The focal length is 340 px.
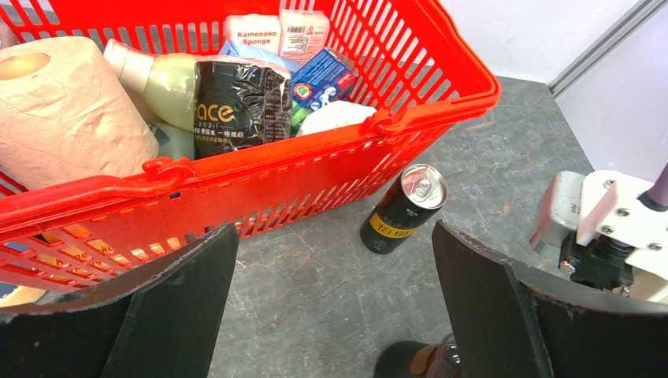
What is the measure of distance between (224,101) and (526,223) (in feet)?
1.698

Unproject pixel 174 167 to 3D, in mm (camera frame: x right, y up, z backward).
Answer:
(-89, 12, -183)

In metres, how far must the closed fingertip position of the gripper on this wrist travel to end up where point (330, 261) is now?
0.305

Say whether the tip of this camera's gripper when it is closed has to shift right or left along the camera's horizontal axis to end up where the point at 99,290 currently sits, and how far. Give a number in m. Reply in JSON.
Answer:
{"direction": "left", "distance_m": 0.055}

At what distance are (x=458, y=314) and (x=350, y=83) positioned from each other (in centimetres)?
38.5

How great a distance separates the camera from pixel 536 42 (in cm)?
70.9

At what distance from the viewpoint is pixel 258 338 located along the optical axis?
378 mm

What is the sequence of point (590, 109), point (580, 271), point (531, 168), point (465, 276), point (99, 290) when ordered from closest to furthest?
point (99, 290) < point (465, 276) < point (580, 271) < point (531, 168) < point (590, 109)

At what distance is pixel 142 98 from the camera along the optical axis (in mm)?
373

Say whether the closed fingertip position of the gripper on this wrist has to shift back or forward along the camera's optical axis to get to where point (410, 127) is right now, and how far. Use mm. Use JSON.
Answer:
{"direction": "forward", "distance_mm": 120}

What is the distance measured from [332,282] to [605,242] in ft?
1.101

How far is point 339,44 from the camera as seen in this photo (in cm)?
49.2

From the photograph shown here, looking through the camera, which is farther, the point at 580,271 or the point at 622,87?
the point at 622,87

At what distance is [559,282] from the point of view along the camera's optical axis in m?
0.084

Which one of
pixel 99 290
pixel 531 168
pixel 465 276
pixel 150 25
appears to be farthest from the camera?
pixel 531 168

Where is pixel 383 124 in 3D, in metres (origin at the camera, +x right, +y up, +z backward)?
(0.032, 0.047, -0.248)

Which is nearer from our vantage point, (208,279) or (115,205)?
(208,279)

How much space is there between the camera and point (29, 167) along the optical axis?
25.7cm

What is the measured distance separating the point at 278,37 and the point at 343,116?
16.1cm

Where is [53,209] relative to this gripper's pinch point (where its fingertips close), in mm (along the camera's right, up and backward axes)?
(-137, 9, -14)

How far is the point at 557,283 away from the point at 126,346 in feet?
0.326

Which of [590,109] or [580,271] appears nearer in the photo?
[580,271]

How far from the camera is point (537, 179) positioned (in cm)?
63.6

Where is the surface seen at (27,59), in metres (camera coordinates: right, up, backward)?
(-0.247, 0.103, -0.267)

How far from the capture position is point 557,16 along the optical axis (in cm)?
66.0

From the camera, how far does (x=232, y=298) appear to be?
15.35 inches

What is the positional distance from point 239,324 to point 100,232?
7.91 inches
